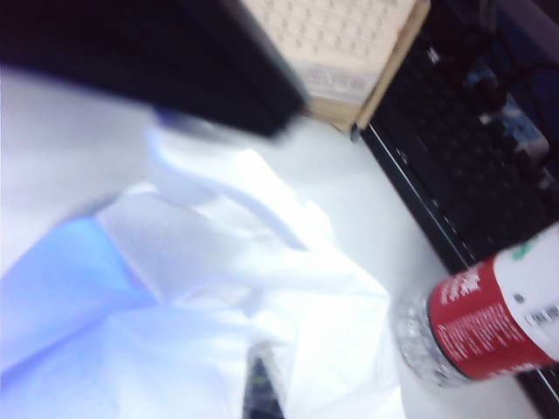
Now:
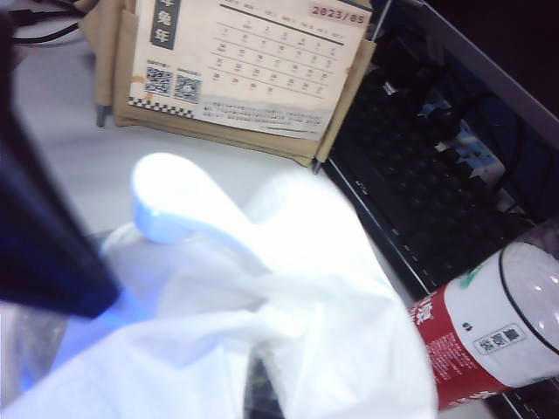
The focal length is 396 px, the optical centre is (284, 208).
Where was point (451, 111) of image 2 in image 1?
[496, 81]
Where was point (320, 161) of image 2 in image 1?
[359, 128]
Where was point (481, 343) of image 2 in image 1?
[533, 315]
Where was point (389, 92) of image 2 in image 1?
[432, 59]
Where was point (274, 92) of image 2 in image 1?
[320, 51]
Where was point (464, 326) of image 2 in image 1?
[515, 297]
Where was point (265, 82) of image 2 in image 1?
[312, 40]
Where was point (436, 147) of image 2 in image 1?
[480, 118]
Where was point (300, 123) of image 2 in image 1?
[344, 85]
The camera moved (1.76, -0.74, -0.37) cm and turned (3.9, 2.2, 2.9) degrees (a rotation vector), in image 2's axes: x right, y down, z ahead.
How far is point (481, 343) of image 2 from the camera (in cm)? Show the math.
Match in image 1: (533, 315)
Lens distortion: small
Without the rotation = (533, 315) rotated by (-3.9, -2.2, -2.9) degrees = (523, 329)
Shift in x = 523 − 481 = 42 px
Pixels from centre = 523 − 284 = 239 px
Depth = (focal length × move right − pixels from centre × move ahead) / shift = (396 × 1.76 − 239 × (-0.37)) / 42 = (696.96 − (-88.43)) / 42 = 785.39 / 42 = 18.7 cm
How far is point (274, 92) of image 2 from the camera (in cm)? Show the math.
Match in image 1: (320, 51)
Lens distortion: small
Without the rotation = (320, 51) rotated by (-3.9, -2.2, -2.9) degrees = (297, 81)
Shift in x = 297 − 274 = 23 px
Pixels from centre = 297 − 284 = 13 px
Depth = (focal length × move right − pixels from centre × move ahead) / shift = (396 × 1.76 − 13 × (-0.37)) / 23 = (696.96 − (-4.81)) / 23 = 701.77 / 23 = 30.5 cm
